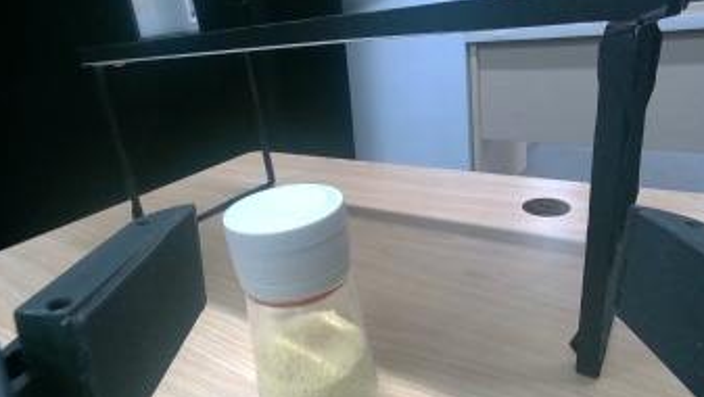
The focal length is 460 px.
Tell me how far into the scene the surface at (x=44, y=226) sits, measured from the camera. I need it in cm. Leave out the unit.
129.7
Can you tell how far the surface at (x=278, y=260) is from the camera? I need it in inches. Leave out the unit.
9.1
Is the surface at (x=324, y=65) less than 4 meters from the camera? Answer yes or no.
Yes
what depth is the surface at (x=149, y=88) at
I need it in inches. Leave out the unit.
57.5
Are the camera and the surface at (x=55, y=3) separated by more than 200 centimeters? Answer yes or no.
No
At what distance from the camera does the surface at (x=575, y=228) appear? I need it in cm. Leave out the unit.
52.1
